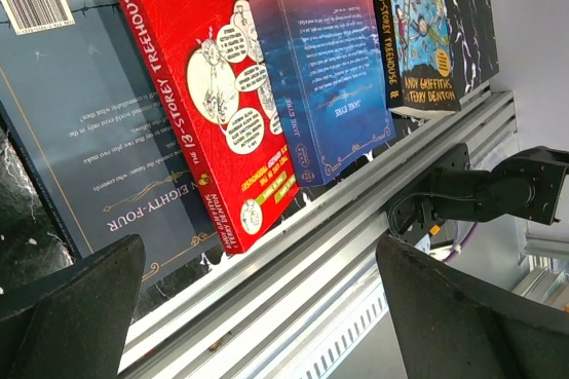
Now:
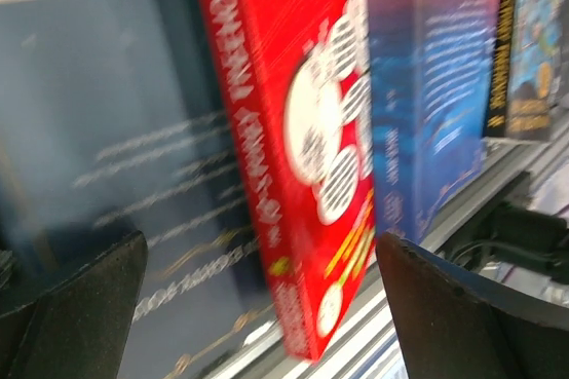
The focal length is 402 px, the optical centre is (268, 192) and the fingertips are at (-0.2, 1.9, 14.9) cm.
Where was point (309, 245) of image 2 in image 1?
[222, 165]
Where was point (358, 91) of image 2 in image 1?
[254, 74]
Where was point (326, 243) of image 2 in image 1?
[238, 168]
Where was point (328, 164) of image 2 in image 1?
[230, 114]
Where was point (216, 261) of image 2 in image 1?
[169, 193]
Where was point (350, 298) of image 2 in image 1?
[275, 215]
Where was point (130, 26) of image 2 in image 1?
[93, 43]
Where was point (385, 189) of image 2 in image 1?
[294, 143]
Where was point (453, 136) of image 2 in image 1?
[354, 106]
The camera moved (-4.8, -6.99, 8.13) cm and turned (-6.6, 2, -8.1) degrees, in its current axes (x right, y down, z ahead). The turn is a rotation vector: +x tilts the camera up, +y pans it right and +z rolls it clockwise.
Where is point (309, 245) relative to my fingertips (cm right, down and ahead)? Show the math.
Same point in image 1: (222, 165)
Lens distortion: small
Corrected for the turn = (222, 165) rotated by (6.6, -2, 8.1) degrees = (215, 110)
Shift in y = 110 - 245 = -135 px
Pixels from centre = 110 - 192 = -82 px
Depth = (focal length * move down - pixels from centre * move ahead) / shift = (402 * (-6.99) - (-82) * 8.13) / (-135) = (-2809.98 - (-666.66)) / (-135) = -2143.32 / (-135) = 15.9 cm
Right of the camera = (x - centre x) * depth / focal length = (309 - 268) * 15.9 / 402 = 1.6 cm
Down from the camera = (y - centre y) * depth / focal length = (245 - 192) * 15.9 / 402 = 2.1 cm
From the fingertips = (right, down, depth) - fingertips = (1.6, 2.1, 15.9) - (-0.2, 1.9, 14.9) = (1.8, 0.2, 1.0) cm
Between the fingers? maybe
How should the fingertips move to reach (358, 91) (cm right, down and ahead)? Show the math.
Same point in image 1: (254, 74)
Lens distortion: small
Corrected for the turn = (254, 74) rotated by (6.6, -2, 8.1) degrees = (260, 20)
Shift in x = 260 - 358 = -98 px
Pixels from centre = 260 - 268 = -8 px
Depth = (focal length * move right - pixels from centre * move ahead) / shift = (402 * (-4.8) - (-8) * 8.13) / (-98) = (-1929.6 - (-65.04)) / (-98) = -1864.56 / (-98) = 19.0 cm
Right of the camera = (x - centre x) * depth / focal length = (358 - 268) * 19.0 / 402 = 4.3 cm
Down from the camera = (y - centre y) * depth / focal length = (91 - 192) * 19.0 / 402 = -4.8 cm
From the fingertips = (right, down, depth) - fingertips = (4.3, -4.8, 19.0) - (-0.2, 1.9, 14.9) = (4.5, -6.7, 4.1) cm
Between the fingers? no
